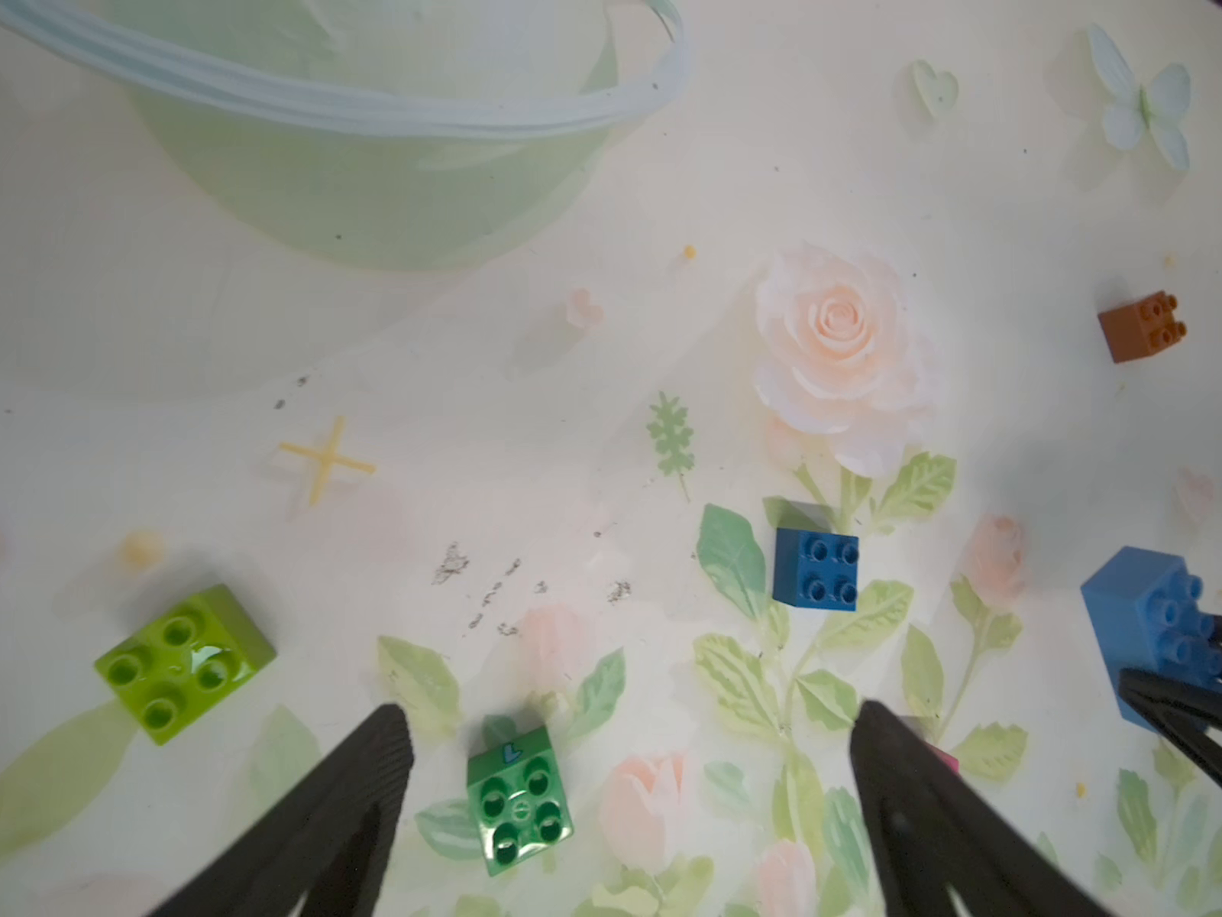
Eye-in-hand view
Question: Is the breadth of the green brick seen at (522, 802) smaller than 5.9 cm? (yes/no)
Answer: yes

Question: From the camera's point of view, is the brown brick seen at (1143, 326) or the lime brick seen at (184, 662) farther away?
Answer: The more distant is the brown brick.

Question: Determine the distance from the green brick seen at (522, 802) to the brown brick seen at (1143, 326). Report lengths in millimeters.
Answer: About 419 mm, straight-line.

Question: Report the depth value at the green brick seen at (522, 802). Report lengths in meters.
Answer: Roughly 0.186 m from the viewpoint.

